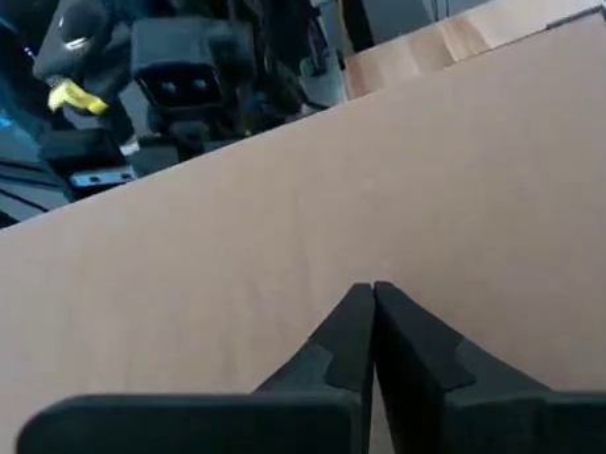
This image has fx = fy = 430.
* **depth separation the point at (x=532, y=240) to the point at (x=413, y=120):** 0.03 m
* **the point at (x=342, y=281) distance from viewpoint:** 0.12 m
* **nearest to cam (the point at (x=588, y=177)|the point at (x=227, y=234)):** The point at (x=588, y=177)
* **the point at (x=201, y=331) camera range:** 0.13 m
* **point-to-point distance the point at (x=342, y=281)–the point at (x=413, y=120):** 0.06 m
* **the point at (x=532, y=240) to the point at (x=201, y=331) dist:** 0.10 m
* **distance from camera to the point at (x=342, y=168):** 0.14 m
